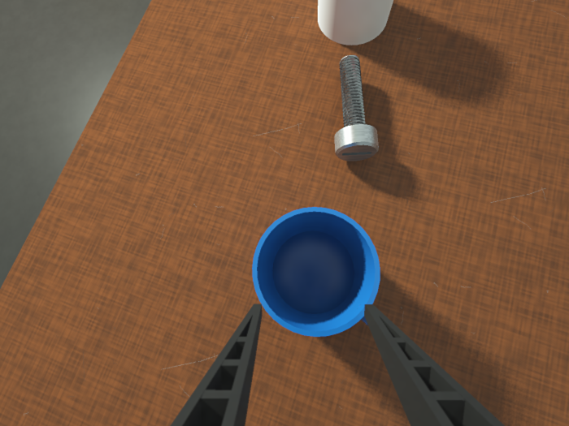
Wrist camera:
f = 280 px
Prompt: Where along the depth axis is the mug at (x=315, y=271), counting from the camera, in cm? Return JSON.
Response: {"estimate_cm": 24.8}

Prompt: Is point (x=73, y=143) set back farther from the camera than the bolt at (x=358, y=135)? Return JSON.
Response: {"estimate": true}

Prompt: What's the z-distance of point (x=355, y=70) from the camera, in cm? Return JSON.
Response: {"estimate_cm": 26.2}

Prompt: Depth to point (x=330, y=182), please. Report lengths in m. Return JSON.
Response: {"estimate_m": 0.269}

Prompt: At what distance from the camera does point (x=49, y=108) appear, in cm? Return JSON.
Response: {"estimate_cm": 126.4}

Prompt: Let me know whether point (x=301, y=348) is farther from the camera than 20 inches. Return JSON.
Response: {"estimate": false}

